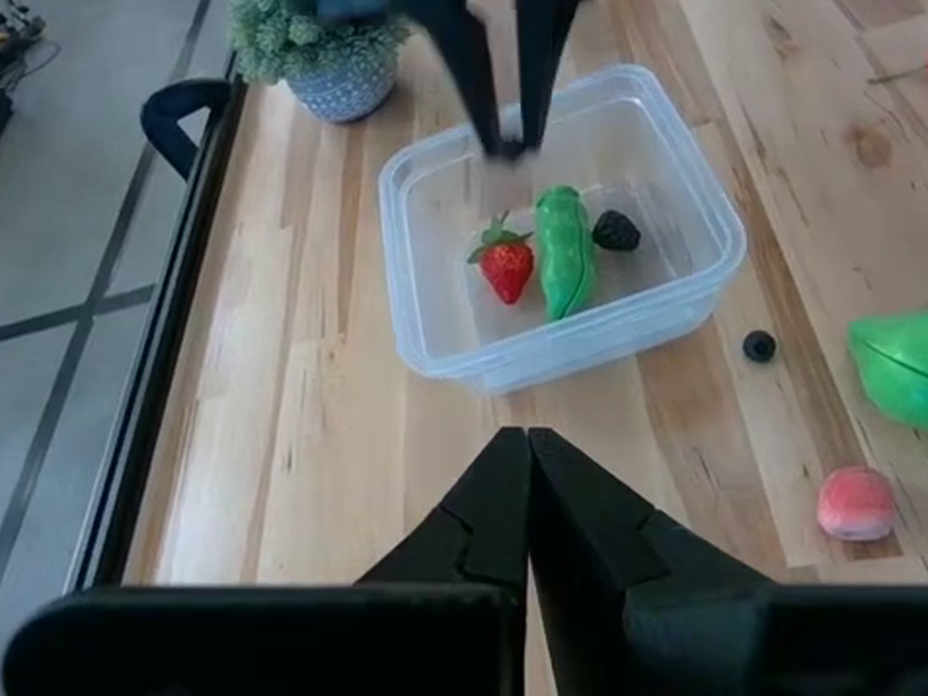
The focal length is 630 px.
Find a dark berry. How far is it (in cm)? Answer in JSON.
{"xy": [617, 231], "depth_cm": 36.0}
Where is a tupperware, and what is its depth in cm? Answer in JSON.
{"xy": [459, 213], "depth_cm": 41.9}
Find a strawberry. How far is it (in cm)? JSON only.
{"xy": [505, 266], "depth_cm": 36.6}
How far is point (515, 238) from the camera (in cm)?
38.8
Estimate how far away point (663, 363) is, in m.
0.33
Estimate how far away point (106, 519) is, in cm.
37.5
